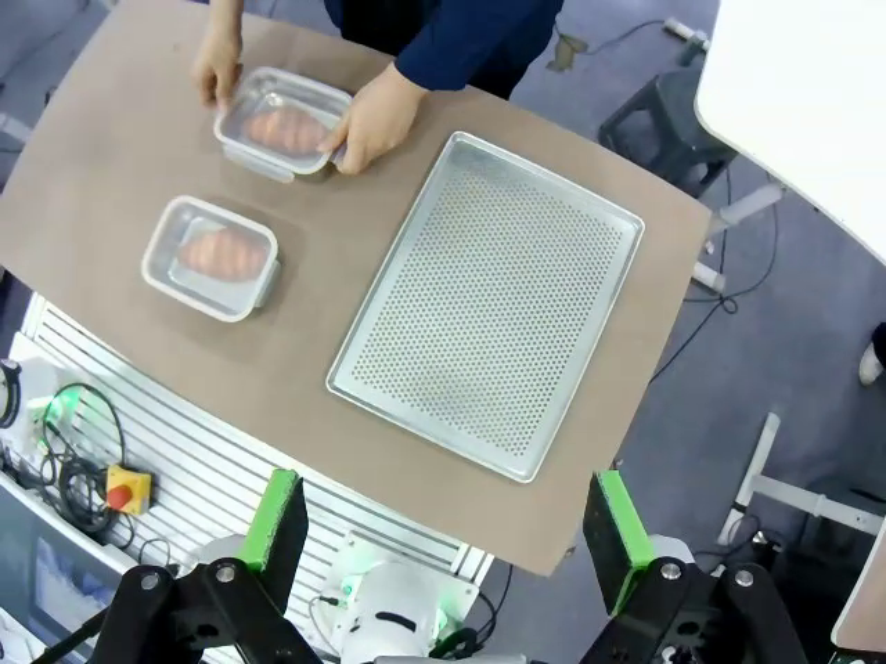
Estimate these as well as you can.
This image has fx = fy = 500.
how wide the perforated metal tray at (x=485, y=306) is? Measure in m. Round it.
Just about 0.31 m.
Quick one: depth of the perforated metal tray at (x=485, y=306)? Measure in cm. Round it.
The perforated metal tray at (x=485, y=306) sits about 67 cm away.
